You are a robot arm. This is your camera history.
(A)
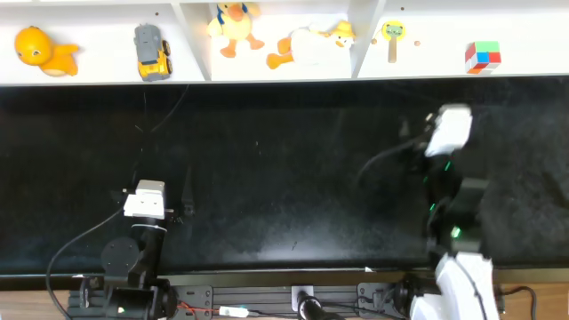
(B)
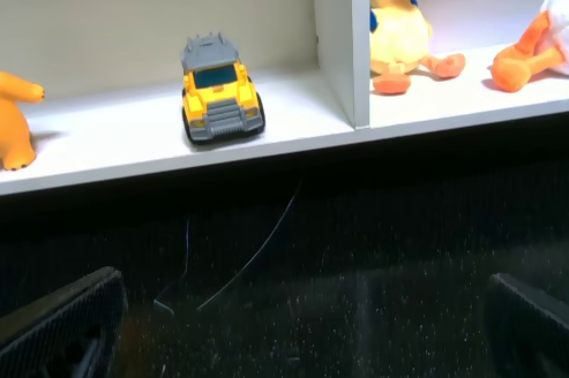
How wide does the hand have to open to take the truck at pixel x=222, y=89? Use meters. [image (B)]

0.055 meters

